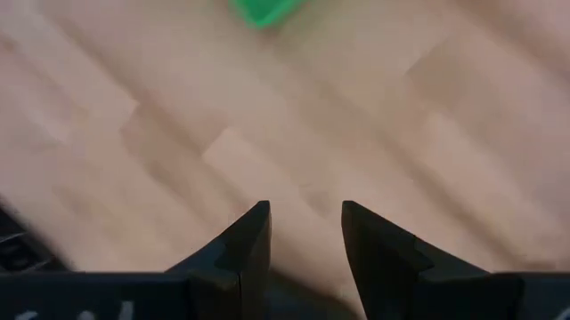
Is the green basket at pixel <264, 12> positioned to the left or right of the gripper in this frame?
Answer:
left
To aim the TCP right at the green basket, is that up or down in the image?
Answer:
up
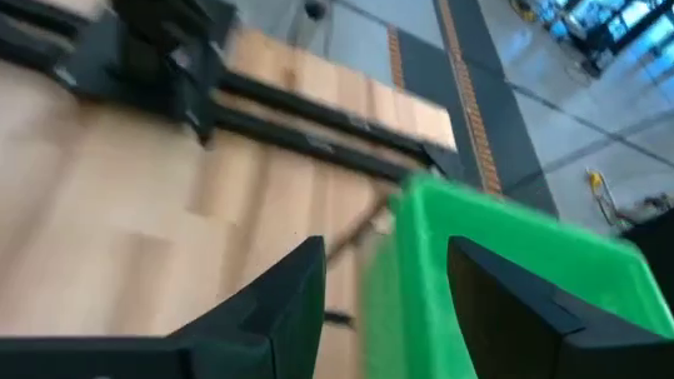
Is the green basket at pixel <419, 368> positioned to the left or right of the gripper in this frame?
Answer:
right
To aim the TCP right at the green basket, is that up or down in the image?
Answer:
down
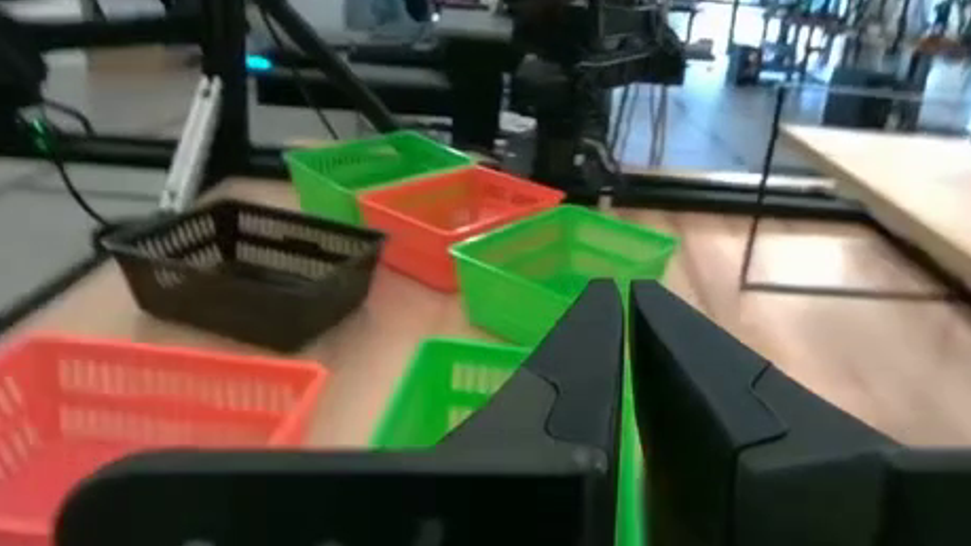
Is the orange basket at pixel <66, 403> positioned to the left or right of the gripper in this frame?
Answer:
left
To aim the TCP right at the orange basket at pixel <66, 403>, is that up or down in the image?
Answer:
down
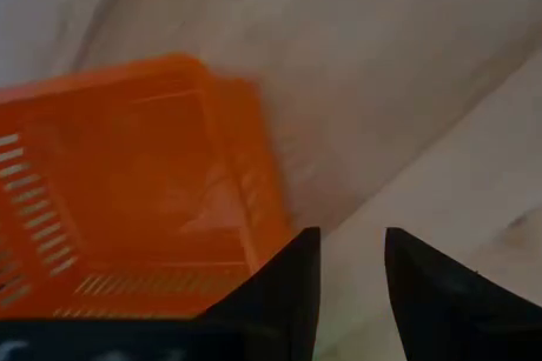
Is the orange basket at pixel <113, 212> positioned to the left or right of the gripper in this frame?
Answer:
left
